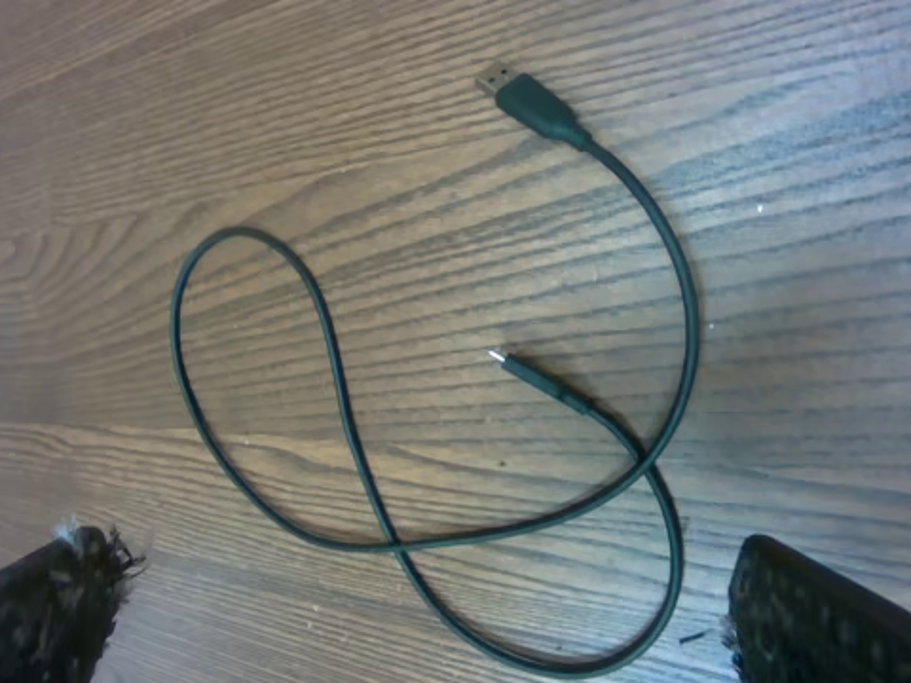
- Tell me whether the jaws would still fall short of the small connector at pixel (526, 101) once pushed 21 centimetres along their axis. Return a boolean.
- false
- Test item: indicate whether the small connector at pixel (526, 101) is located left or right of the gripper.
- Right, judging by the image.
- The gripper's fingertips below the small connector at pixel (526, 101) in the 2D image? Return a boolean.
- True.
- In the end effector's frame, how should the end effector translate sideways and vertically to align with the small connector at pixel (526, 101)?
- The gripper should go 3.2 centimetres to the right and 5.7 centimetres up.
